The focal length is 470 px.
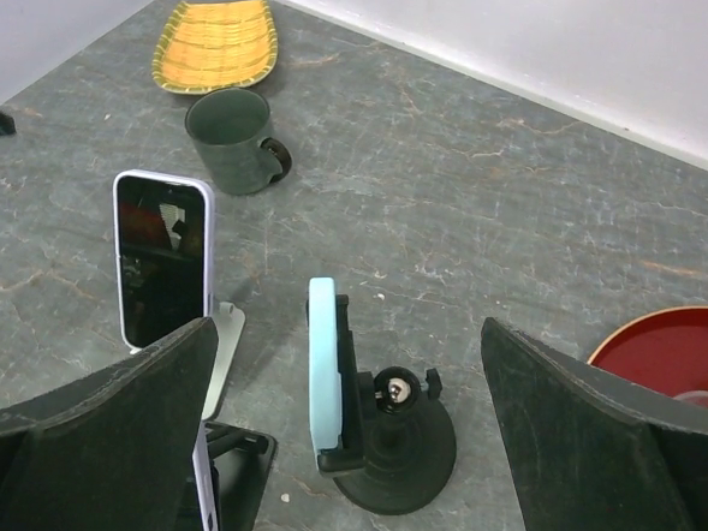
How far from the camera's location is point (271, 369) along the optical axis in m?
0.442

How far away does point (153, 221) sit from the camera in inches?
13.62

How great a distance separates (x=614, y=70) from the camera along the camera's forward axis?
0.558 meters

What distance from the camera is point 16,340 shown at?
46.6cm

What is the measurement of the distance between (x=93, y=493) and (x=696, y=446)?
0.091 meters

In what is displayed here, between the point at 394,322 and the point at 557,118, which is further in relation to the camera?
the point at 557,118

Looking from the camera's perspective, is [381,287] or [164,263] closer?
[164,263]

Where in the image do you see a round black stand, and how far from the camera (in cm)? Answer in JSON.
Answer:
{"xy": [398, 461], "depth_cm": 38.3}

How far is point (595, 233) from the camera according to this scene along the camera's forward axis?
0.507 metres

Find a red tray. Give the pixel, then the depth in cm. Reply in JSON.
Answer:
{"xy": [668, 353], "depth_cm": 43.5}

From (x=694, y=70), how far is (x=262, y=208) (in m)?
0.503

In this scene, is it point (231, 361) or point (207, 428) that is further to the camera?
point (231, 361)

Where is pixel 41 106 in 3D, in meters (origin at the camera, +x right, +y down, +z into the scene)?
(-0.431, -0.220, 0.640)

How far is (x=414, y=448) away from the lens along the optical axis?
38.8cm

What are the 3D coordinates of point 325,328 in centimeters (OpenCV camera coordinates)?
(-1.3, 2.8, 20.9)

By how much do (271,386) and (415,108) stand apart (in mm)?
394

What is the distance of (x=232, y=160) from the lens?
1.607 ft

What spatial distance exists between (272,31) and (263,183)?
10.32 inches

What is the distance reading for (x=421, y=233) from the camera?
513mm
